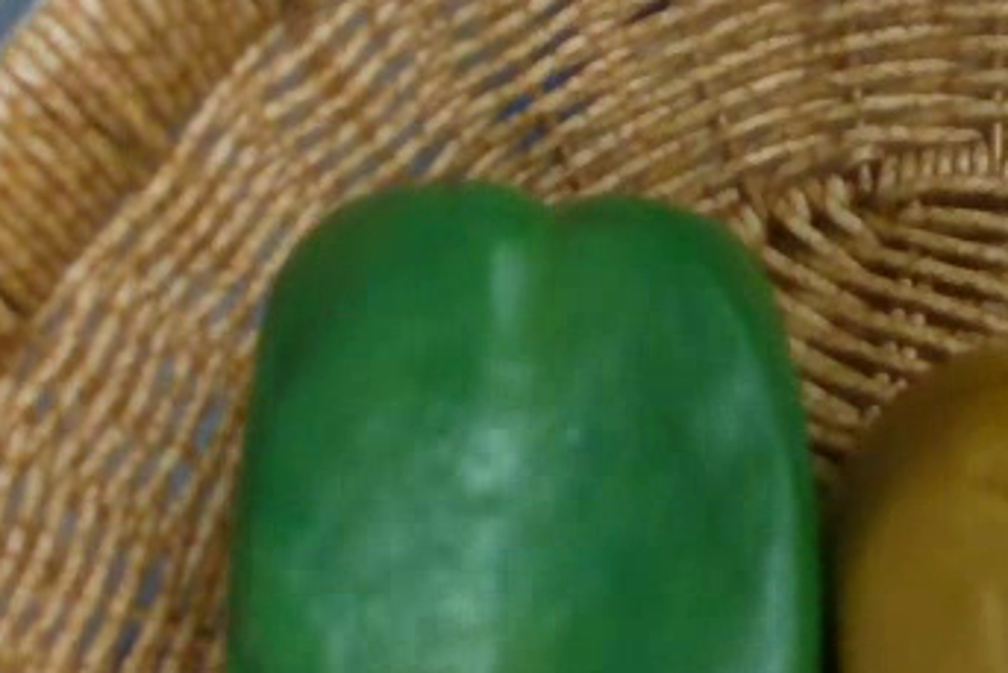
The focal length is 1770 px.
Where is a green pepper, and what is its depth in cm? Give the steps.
Pixel: (524, 583)
Endpoints: (233, 549), (815, 549)
Apparent size = 815 − 233 = 582 px
Physical size ≈ 5.4 cm
Depth = focal length × physical size ÷ apparent size = 1770 × 5.4 ÷ 582 = 16.4 cm
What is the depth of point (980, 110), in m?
0.222
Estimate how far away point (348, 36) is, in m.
0.194
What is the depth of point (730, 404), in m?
0.171
